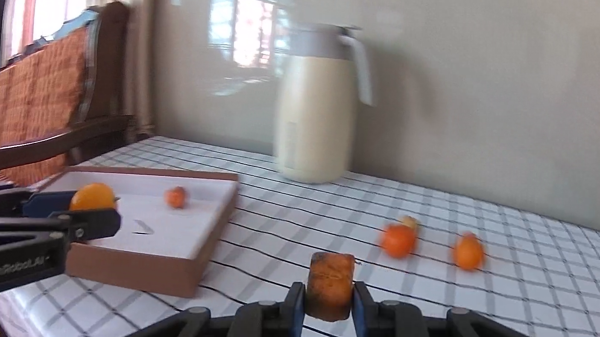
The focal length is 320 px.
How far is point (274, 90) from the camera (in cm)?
64.6
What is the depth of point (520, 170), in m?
0.525
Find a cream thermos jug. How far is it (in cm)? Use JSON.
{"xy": [327, 73], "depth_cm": 46.7}
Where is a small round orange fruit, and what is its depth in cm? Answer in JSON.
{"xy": [467, 254], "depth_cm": 34.0}
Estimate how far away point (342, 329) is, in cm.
26.1
